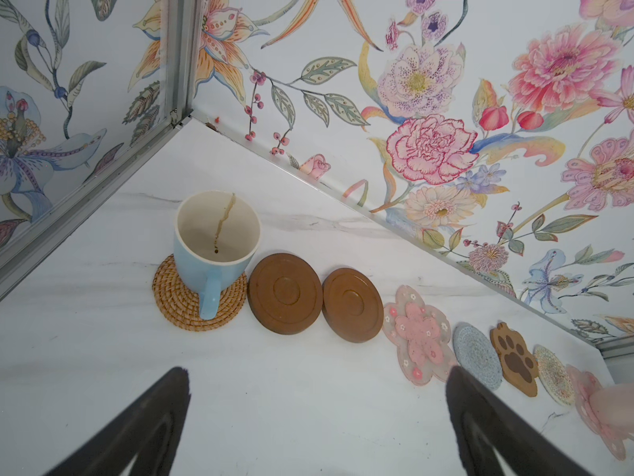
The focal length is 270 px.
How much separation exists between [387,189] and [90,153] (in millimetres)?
499

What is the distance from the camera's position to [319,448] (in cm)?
30.6

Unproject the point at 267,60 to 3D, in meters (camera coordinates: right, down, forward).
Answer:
(-0.081, -0.272, 0.432)

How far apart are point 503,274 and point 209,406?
693 millimetres

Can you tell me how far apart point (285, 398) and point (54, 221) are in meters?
0.36

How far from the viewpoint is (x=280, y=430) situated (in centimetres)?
29.8

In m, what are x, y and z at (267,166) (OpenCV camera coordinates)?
(-0.092, -0.127, 0.498)

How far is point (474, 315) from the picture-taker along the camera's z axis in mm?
547

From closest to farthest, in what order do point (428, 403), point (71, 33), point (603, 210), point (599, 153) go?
point (71, 33), point (428, 403), point (599, 153), point (603, 210)

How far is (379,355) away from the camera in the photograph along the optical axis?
40.1 cm

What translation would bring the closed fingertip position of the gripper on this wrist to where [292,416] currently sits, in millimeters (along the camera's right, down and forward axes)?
(-27, 141, 215)

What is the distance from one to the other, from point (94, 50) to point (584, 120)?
67.5 cm

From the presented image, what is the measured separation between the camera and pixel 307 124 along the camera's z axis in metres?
0.49

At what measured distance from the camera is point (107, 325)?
0.902ft

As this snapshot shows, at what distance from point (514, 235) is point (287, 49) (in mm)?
573

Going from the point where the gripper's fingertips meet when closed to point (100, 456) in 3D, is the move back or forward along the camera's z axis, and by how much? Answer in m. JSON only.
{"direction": "back", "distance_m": 0.034}

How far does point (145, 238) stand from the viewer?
1.096 feet

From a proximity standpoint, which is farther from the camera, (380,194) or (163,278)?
(380,194)

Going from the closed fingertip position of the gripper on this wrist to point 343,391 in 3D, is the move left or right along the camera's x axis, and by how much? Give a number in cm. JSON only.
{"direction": "right", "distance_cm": 3.5}

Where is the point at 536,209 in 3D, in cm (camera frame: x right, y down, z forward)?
(43.5, -5.4, 52.5)

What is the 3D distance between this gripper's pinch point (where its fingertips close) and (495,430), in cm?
5.3

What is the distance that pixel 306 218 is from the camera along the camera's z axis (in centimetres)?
47.4

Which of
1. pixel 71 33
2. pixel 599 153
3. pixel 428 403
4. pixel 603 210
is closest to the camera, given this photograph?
pixel 71 33

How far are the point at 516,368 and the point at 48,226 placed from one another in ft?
2.57

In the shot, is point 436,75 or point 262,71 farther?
point 262,71

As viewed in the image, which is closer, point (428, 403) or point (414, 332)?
point (428, 403)

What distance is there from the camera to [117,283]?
29.7 centimetres
